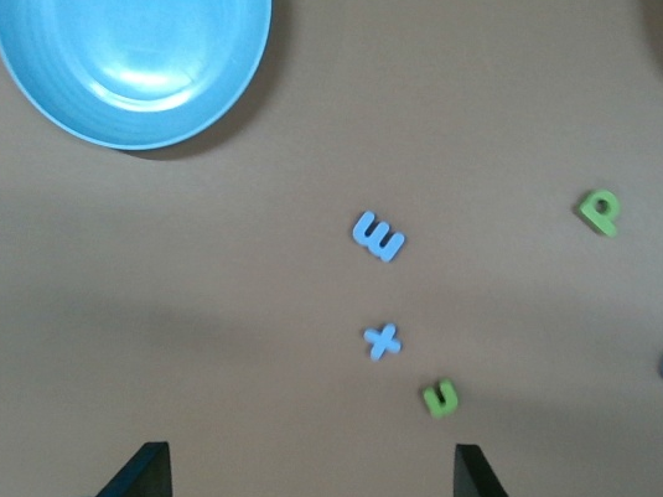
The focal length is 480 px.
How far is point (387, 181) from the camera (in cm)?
36.3
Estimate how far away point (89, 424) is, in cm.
40.2
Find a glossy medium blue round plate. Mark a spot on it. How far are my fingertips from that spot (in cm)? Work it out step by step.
Where the fingertips would meet: pixel (312, 470), depth ≈ 16.4 cm
Glossy medium blue round plate: pixel (133, 67), depth ≈ 35.1 cm
Forward = object depth - fingertip depth = 35.1 - 16.4 = 18.7 cm
Right of the fingertips ≈ -14.4 cm
Down from the fingertips ≈ -22.6 cm
Total distance = √(forward² + right² + down²) = √(18.7² + (-14.4)² + (-22.6)²) = 32.7 cm
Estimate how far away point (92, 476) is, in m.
0.41
